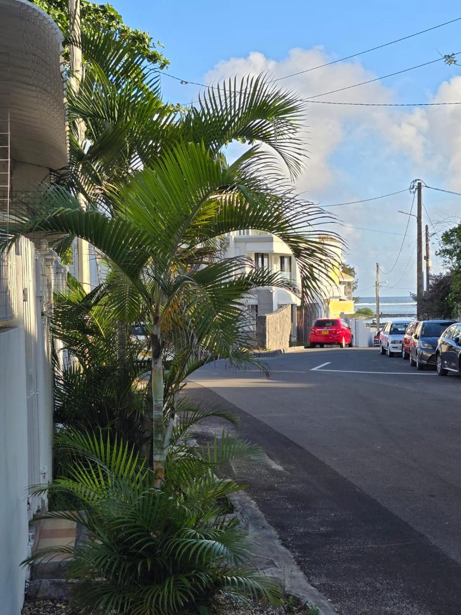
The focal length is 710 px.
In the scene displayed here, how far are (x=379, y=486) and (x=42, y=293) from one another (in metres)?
4.16

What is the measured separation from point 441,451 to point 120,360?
491cm

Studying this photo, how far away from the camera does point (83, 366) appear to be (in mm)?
7246

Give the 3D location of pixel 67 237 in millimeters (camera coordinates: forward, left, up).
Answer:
(5840, 1345, 579)

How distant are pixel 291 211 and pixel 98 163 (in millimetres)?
3009

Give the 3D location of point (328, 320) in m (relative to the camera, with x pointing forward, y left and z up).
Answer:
(39.09, -5.41, -0.71)

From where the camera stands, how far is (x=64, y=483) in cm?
427

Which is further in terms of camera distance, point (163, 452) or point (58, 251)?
point (58, 251)

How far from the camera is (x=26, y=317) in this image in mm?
5402

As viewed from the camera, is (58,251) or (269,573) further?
(58,251)

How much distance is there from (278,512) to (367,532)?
1.05 meters

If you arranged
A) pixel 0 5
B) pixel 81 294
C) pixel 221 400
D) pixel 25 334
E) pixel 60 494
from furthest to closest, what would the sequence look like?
pixel 221 400, pixel 81 294, pixel 60 494, pixel 25 334, pixel 0 5

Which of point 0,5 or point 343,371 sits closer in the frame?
point 0,5

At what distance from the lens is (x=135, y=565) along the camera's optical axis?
405cm

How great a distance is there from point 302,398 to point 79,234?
36.9ft

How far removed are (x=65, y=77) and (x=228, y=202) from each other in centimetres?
183

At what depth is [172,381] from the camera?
6402 millimetres

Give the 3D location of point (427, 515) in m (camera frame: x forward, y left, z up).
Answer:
(6.67, -1.86, -1.96)

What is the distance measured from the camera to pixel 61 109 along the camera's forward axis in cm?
633

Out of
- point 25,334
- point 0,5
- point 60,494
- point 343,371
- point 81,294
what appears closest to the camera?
point 0,5

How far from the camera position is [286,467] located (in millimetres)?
8828

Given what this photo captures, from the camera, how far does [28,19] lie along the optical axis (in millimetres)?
4668

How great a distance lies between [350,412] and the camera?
1318cm
